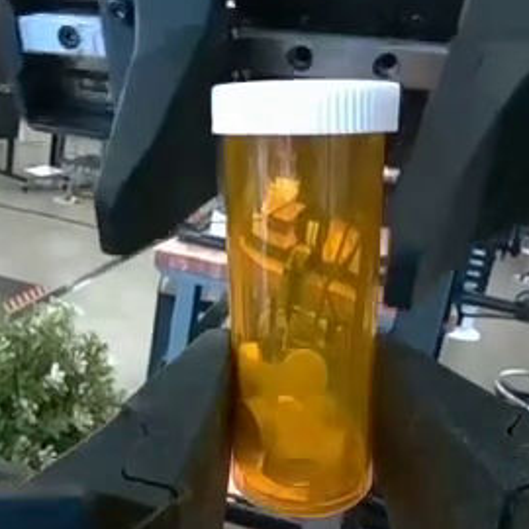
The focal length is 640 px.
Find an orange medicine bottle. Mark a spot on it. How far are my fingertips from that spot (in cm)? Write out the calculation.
Where the fingertips would meet: at (309, 362), depth ≈ 11.0 cm
Orange medicine bottle: at (302, 294), depth ≈ 8.8 cm
Forward = object depth - fingertip depth = 8.8 - 11.0 = -2.2 cm
Right of the fingertips ≈ -0.3 cm
Down from the fingertips ≈ -1.3 cm
Straight-line distance = √(forward² + right² + down²) = √((-2.2)² + (-0.3)² + (-1.3)²) = 2.6 cm
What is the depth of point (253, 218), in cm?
8.8
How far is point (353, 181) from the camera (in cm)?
8.5
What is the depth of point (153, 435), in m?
0.07
